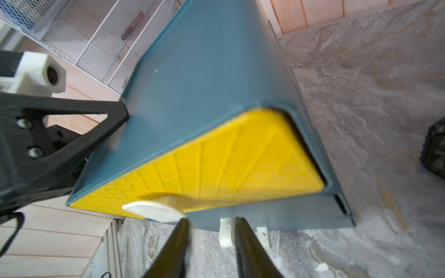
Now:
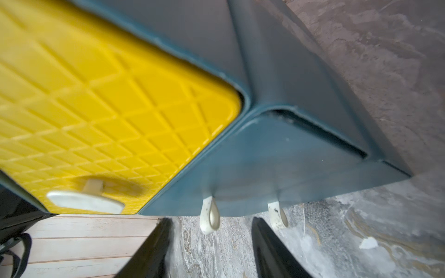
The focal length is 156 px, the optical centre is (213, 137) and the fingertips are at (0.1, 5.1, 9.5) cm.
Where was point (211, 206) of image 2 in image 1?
[234, 226]
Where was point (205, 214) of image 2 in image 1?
[225, 232]
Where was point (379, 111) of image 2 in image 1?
[342, 177]
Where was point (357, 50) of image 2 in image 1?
[333, 129]
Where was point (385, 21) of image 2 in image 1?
[353, 118]
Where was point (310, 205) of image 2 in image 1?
[284, 233]
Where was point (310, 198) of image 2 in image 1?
[290, 228]
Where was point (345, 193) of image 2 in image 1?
[312, 228]
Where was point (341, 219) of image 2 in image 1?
[306, 247]
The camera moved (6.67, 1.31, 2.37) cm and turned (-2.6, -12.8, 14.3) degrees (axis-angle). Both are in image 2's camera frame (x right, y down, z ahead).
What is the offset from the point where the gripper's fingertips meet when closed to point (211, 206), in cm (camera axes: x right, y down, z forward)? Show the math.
Same point in image 1: (234, 226)
Lens distortion: small
With the camera's turn undone = (234, 226) rotated by (2.6, 12.8, -14.3) degrees = (292, 210)
Parallax in x = 292 - 211 = 81 px
Pixels from centre = 292 - 213 = 79 px
Depth = (focal length · move right - pixels from centre · move ahead) / parallax = (156 · 6.67 - 79 · 2.37) / 81 = (1040.52 - 187.23) / 81 = 853.29 / 81 = 10.5 cm
Right of the camera ≈ -0.1 cm
Down from the camera ≈ 4.4 cm
From the fingertips = (right, down, depth) - fingertips = (-0.1, 4.4, 10.5) - (0.1, 5.1, 9.5) = (-0.2, -0.7, 1.0) cm
Between the fingers? maybe
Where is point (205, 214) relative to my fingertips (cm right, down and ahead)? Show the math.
Same point in image 1: (225, 232)
Lens distortion: small
With the camera's turn undone = (225, 232) rotated by (2.6, 12.8, -14.3) degrees = (284, 217)
Parallax in x = 284 - 205 = 79 px
Pixels from centre = 284 - 213 = 71 px
Depth = (focal length · move right - pixels from centre · move ahead) / parallax = (156 · 6.67 - 71 · 2.37) / 79 = (1040.52 - 168.27) / 79 = 872.25 / 79 = 11.0 cm
Right of the camera ≈ -0.6 cm
Down from the camera ≈ 5.1 cm
From the fingertips = (right, down, depth) - fingertips = (-0.6, 5.1, 11.0) - (0.1, 5.1, 9.5) = (-0.7, 0.0, 1.5) cm
Between the fingers? maybe
